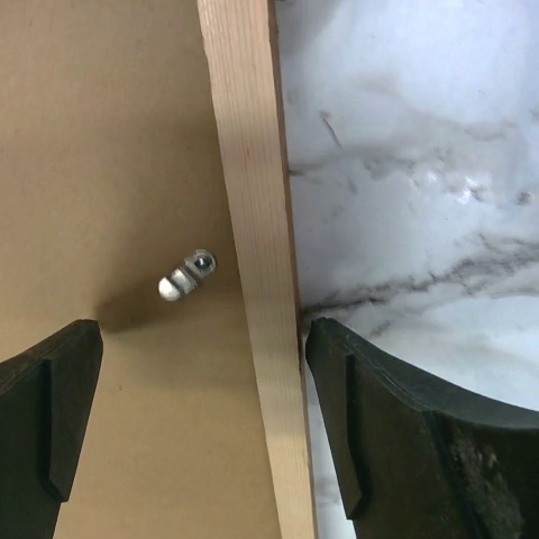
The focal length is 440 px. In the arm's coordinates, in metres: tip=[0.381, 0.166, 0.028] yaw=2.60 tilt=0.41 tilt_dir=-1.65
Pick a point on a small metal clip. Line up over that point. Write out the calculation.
Small metal clip: pixel (173, 286)
Where the gripper would land: (208, 322)
Error right in the picture ≈ -0.011 m
Error up in the picture ≈ 0.014 m
Picture right, in the arm's axes = (cos(yaw), sin(yaw)) = (cos(2.60), sin(2.60)) = (-0.857, 0.516)
Picture up, in the arm's axes = (-sin(yaw), cos(yaw)) = (-0.516, -0.857)
Move = error right * picture right + error up * picture up = -0.011 * (-0.857, 0.516) + 0.014 * (-0.516, -0.857) = (0.002, -0.018) m
New position = tip + move = (0.381, 0.166) + (0.002, -0.018) = (0.383, 0.148) m
Distance to move = sqrt(0.002^2 + (-0.018)^2) = 0.018 m
Lined up already (within 0.02 m)? 0.018 < 0.02, so yes
